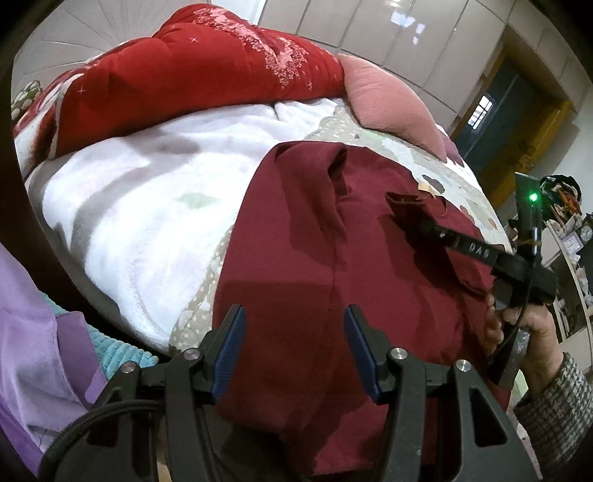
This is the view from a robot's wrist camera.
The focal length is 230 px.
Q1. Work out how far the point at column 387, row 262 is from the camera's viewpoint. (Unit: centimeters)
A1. 23.3 centimeters

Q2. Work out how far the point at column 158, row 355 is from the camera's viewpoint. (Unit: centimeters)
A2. 15.5 centimeters

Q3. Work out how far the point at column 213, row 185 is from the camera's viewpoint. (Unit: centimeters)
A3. 23.5 centimeters

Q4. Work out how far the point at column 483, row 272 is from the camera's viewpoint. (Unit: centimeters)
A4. 25.4 centimeters

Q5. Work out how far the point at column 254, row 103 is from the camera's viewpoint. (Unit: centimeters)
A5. 40.2 centimeters

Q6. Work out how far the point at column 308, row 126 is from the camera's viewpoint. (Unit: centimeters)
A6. 41.1 centimeters

